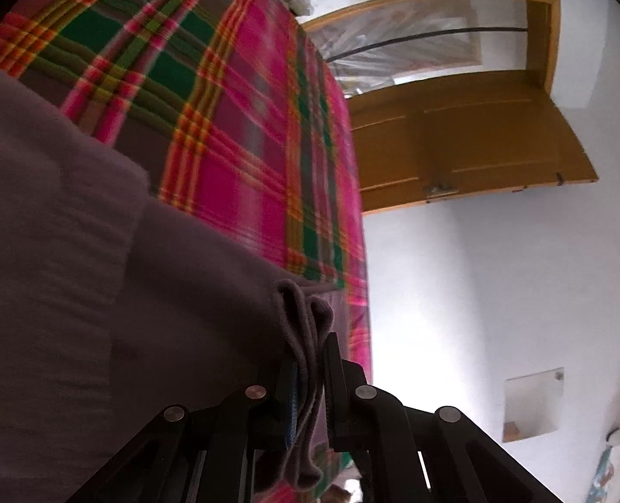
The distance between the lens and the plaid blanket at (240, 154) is 21.6 cm.
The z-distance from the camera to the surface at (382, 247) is 160.4 cm.
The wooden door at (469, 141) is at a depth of 126.2 cm.
